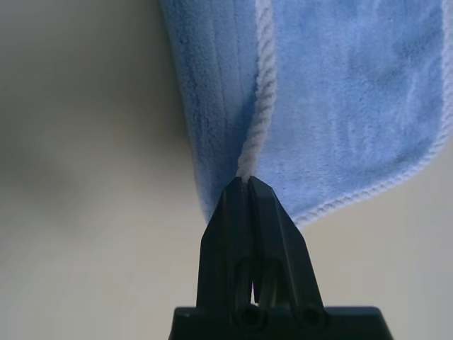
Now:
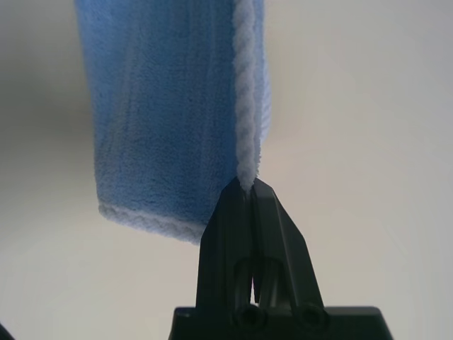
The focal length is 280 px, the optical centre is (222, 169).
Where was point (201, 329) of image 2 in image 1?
on the gripper
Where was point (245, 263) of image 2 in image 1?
on the gripper
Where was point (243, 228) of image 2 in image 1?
on the gripper
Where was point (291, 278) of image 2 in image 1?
on the gripper
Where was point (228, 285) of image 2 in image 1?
on the gripper
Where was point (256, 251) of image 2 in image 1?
on the gripper
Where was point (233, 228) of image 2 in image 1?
on the gripper
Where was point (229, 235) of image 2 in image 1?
on the gripper
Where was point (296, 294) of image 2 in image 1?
on the gripper
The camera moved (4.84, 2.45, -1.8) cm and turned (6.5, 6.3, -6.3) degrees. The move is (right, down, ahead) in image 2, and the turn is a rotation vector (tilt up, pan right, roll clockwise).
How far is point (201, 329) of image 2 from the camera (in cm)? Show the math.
In image 1: it moves with the camera, so can't triangulate
Depth by eye: about 6.3 cm
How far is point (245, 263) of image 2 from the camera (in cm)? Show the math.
In image 1: it moves with the camera, so can't triangulate
Depth by eye: about 7.9 cm
